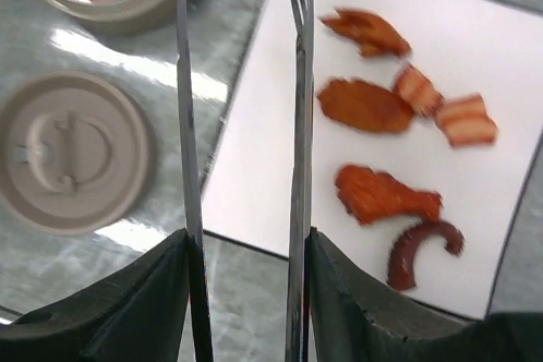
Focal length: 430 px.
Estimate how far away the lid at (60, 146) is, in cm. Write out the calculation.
Actual span ≈ 11.3 cm
Edges: (1, 110), (139, 196)
Apparent span = √((139 − 1)² + (196 − 110)²) = 163 px
Depth = focal length × actual span ÷ apparent span = 430 × 11.3 ÷ 163 = 29.8 cm
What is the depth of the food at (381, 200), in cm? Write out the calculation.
Actual span ≈ 7.1 cm
Edges: (337, 187), (439, 217)
Apparent span = √((439 − 337)² + (217 − 187)²) = 106 px
Depth = focal length × actual span ÷ apparent span = 430 × 7.1 ÷ 106 = 28.8 cm
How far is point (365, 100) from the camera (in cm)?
28.6
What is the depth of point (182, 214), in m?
0.313
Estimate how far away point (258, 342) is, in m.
0.315
